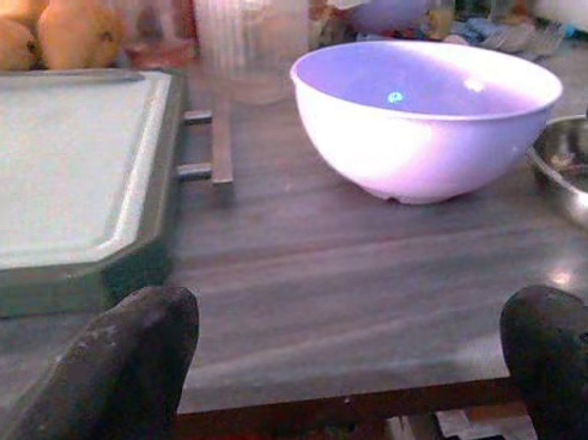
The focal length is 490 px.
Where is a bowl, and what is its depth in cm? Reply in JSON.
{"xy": [420, 122], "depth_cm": 20.8}
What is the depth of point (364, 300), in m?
0.208
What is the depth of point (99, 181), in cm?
24.3
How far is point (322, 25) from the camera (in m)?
0.473
